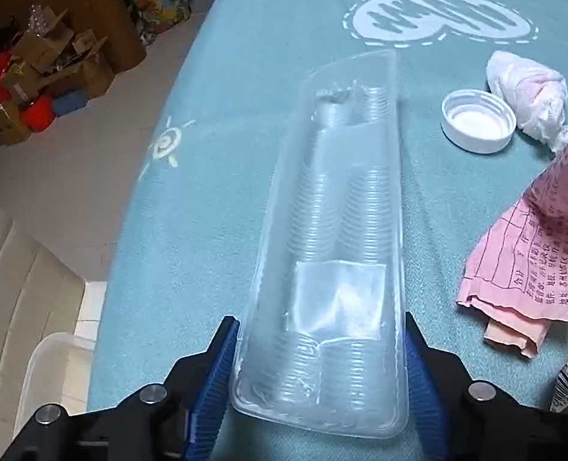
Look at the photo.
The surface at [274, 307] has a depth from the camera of 13.8 cm.
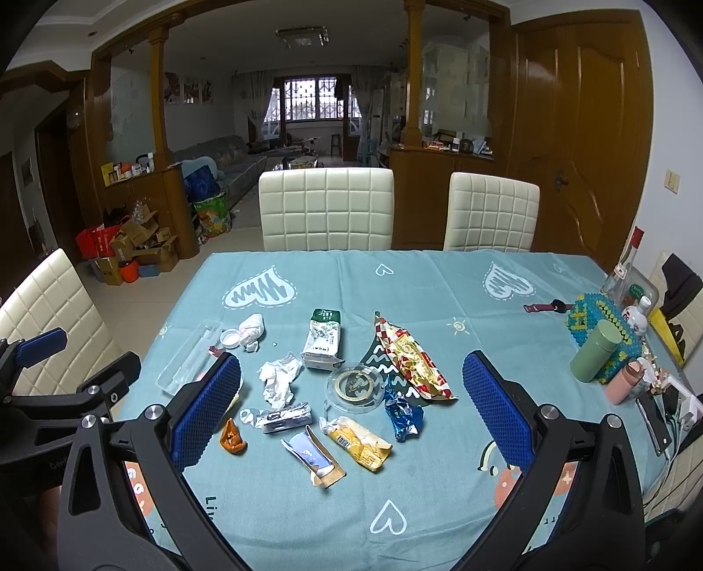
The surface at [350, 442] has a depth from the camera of 29.9 cm.
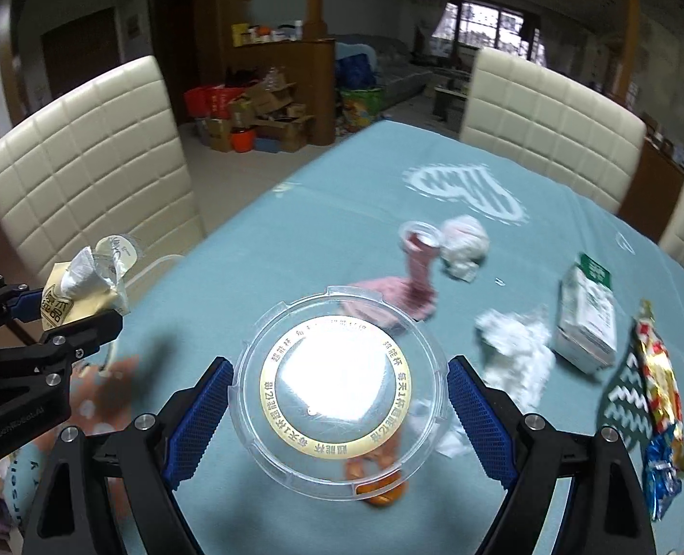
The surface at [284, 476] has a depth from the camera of 8.6 cm.
